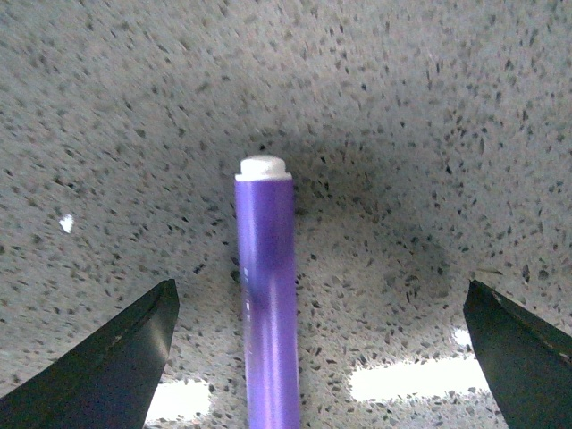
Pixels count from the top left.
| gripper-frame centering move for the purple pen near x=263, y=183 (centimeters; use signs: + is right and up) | (-1.5, 3.2) |
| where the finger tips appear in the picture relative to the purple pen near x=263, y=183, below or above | below |
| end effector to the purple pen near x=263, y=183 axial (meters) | 0.005 |
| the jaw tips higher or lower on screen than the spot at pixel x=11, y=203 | lower |
